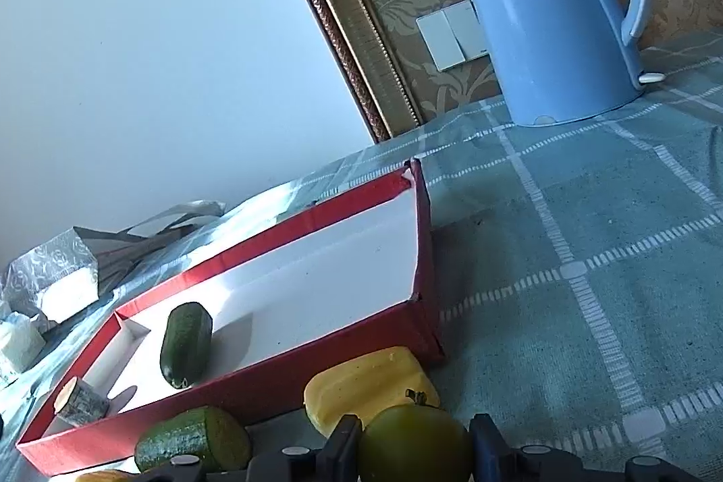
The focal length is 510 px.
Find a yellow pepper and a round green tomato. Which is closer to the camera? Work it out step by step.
Yellow pepper: at (372, 391), depth ≈ 19.0 cm
Round green tomato: at (413, 451), depth ≈ 11.9 cm
Comparison: 11.9 < 19.0
Answer: round green tomato
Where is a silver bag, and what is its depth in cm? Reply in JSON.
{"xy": [55, 269], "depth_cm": 62.4}
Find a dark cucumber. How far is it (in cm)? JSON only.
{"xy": [187, 343], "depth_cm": 29.5}
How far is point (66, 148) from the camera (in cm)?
82.1
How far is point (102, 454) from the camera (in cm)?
25.8
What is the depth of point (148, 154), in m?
0.826
